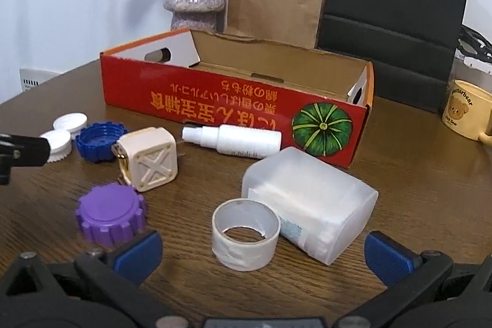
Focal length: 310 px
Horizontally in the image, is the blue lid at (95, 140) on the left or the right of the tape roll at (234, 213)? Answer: Left.
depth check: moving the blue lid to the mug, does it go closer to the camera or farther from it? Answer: Farther.
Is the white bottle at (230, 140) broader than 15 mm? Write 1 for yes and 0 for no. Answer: 1
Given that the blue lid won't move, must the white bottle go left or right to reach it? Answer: Left.
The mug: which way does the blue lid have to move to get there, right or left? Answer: Right.
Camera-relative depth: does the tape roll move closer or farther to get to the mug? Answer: Farther.
